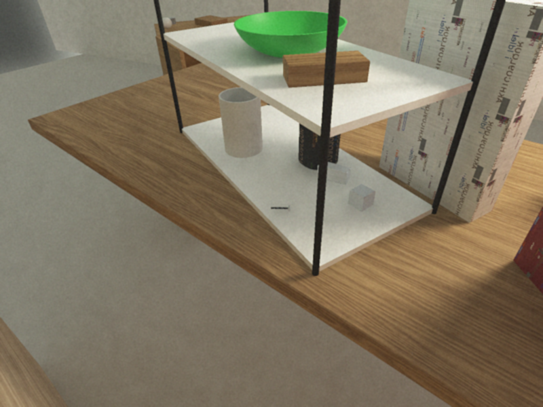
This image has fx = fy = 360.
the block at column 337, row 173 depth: 61.7 cm
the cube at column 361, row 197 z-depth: 55.0 cm
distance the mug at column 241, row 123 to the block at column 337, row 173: 19.9 cm
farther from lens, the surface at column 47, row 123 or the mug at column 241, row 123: The surface at column 47, row 123
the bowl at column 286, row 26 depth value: 61.7 cm
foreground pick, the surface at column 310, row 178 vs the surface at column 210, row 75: The surface at column 310, row 178
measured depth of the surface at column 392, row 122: 61.7 cm
